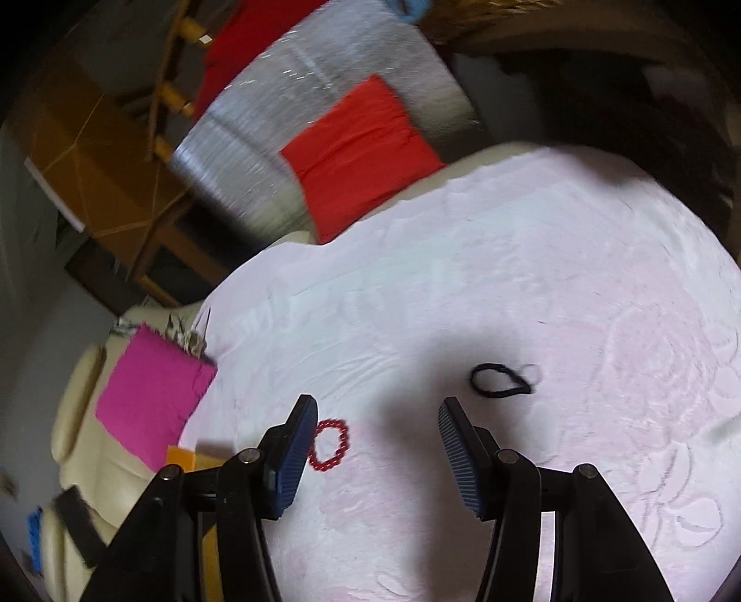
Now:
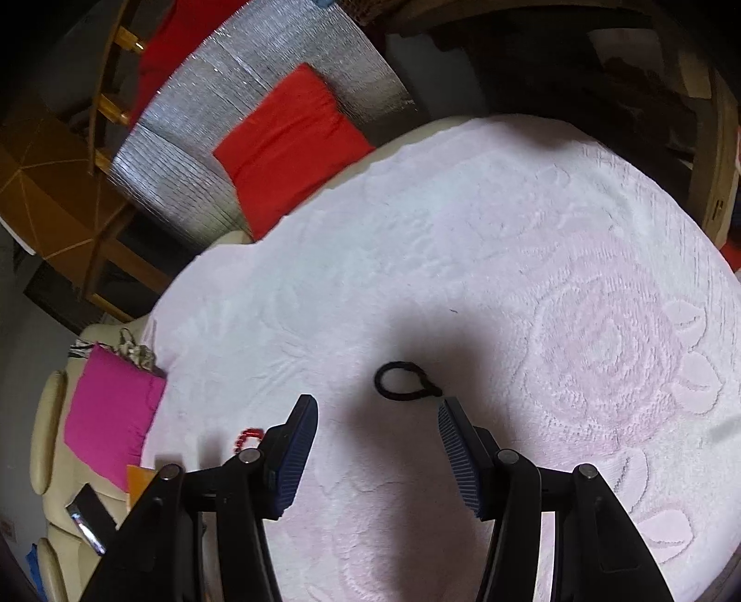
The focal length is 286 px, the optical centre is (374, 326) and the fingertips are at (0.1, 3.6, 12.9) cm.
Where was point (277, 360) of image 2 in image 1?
[361, 356]
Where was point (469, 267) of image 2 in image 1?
[553, 286]
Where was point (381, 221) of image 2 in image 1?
[466, 236]
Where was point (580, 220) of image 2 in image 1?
[642, 252]
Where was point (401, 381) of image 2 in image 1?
[493, 380]
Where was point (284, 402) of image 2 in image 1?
[369, 396]
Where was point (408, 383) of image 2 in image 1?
[500, 383]
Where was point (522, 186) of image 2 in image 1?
[594, 218]
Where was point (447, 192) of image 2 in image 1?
[528, 216]
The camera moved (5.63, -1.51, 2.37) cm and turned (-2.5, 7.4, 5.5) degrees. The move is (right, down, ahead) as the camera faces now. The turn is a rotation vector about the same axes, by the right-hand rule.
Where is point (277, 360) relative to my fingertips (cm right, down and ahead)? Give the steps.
Match in image 1: (361, 356)
Lens distortion: too large to triangulate
Estimated depth ≈ 31.9 cm
Right of the camera ≈ -11.4 cm
Down from the camera ≈ 4.0 cm
From the fingertips = (right, down, depth) − fingertips = (-11.4, 4.0, 31.9) − (0.1, 3.6, 12.9) = (-11.5, 0.4, 19.0) cm
Between the fingers? no
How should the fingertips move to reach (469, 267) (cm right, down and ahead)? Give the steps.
Match in image 1: (553, 286)
Lens distortion: too large to triangulate
Estimated depth ≈ 23.2 cm
Right of the camera ≈ 8.1 cm
Down from the camera ≈ -5.0 cm
From the fingertips = (right, down, depth) − fingertips = (8.1, -5.0, 23.2) − (0.1, 3.6, 12.9) = (8.0, -8.6, 10.3) cm
Between the fingers? no
